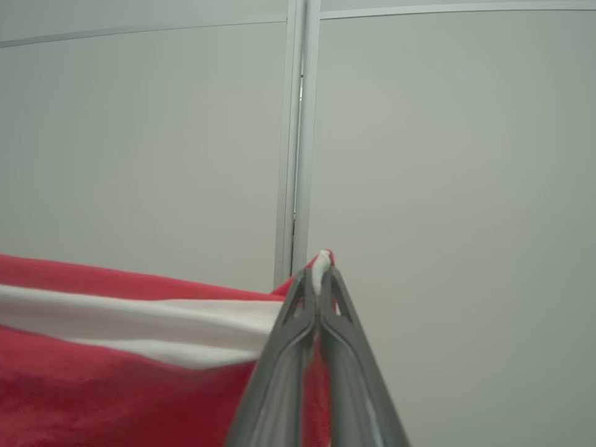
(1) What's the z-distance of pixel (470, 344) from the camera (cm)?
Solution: around 58.1 cm
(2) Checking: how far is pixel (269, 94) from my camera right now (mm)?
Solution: around 725 mm
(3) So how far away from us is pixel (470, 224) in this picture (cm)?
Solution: around 60.6 cm
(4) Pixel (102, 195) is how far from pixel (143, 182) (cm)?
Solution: around 11.2 cm
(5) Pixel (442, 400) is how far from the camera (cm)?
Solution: around 57.9 cm
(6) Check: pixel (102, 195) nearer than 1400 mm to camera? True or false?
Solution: true
